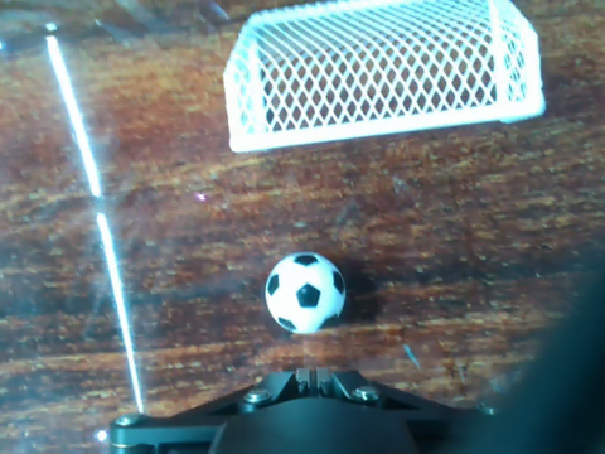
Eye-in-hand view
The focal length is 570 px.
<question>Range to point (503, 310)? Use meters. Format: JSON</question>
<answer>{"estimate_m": 0.264}</answer>
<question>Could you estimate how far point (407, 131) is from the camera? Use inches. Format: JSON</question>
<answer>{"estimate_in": 10.3}</answer>
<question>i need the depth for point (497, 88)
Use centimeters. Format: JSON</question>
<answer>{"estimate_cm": 25.2}</answer>
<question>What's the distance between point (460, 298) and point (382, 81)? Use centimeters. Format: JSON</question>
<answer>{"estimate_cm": 10.7}</answer>
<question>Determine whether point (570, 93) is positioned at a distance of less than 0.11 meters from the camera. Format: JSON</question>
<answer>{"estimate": false}</answer>
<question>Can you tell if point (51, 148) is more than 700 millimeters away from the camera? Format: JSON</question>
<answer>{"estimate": false}</answer>
